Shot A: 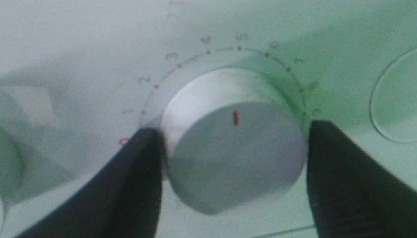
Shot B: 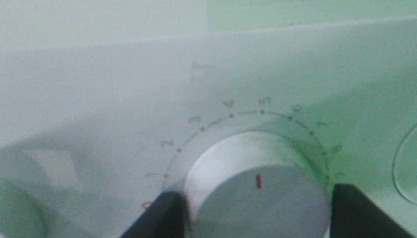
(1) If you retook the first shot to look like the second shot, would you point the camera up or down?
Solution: up
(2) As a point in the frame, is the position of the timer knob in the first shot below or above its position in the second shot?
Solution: above
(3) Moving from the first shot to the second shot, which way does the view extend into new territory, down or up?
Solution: up
